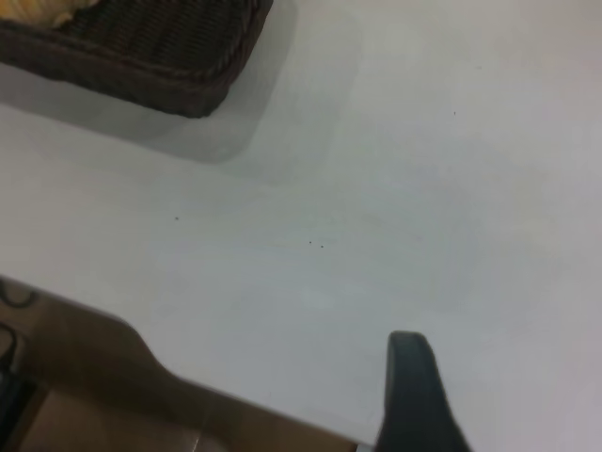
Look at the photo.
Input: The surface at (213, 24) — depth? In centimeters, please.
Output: Maybe 52.3 centimeters.
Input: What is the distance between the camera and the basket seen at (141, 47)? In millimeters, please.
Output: 510 millimeters, roughly.
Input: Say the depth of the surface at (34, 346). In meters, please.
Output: Depth: 1.325 meters.
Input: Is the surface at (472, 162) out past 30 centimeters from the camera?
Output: Yes
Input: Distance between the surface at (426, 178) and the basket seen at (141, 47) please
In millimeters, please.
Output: ~274 millimeters
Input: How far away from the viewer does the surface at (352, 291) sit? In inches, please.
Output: It's 17.1 inches away.
